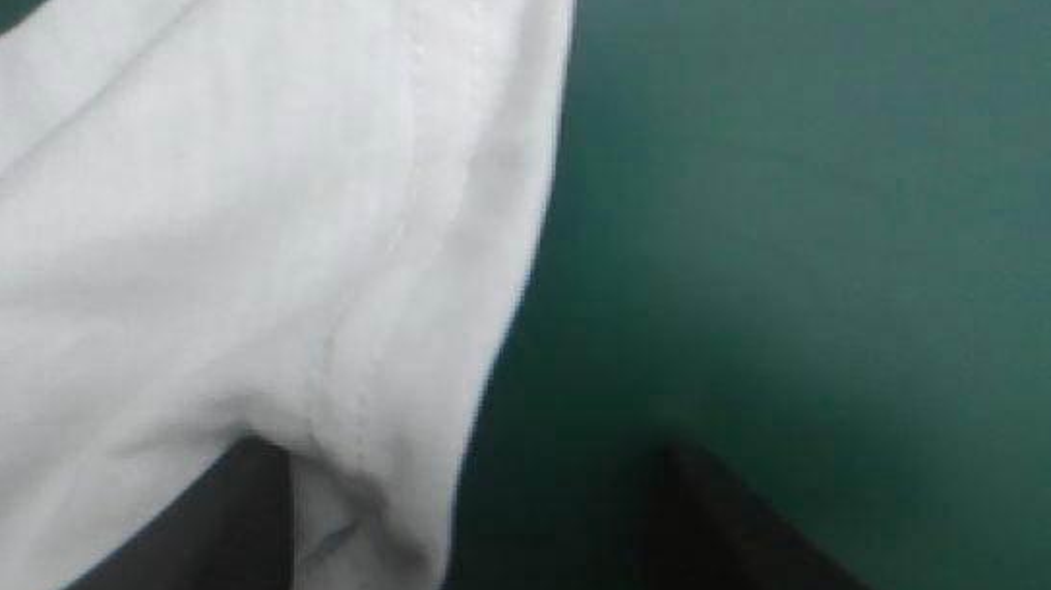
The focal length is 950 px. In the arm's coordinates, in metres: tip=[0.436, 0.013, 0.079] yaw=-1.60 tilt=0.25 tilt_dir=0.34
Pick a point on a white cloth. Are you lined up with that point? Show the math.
White cloth: pixel (223, 200)
Where the gripper would land: (472, 508)
Gap right in the picture ≈ -0.030 m
Gap up in the picture ≈ 0.040 m
Picture right, in the arm's axes = (cos(yaw), sin(yaw)) = (cos(-1.60), sin(-1.60)) = (-0.029, -1.000)
Picture up, in the arm's axes = (-sin(yaw), cos(yaw)) = (1.000, -0.029)
Move = gap right × picture right + gap up × picture up = -0.030 × (-0.029, -1.000) + 0.040 × (1.000, -0.029) = (0.041, 0.029) m
Target = tip + move = (0.436, 0.013) + (0.041, 0.029) = (0.477, 0.042) m
Length of the move = √(0.041² + 0.029²) = 0.050 m
Lined up (within 0.02 m)? 0.050 ≥ 0.02, so no
